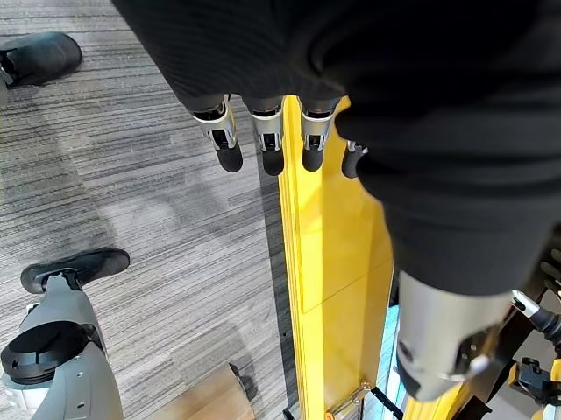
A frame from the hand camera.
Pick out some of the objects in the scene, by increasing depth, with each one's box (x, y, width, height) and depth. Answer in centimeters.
- yellow metal beam: [279, 97, 114, 323]; 86.0 cm
- wooden board: [147, 365, 108, 55]; 90.3 cm

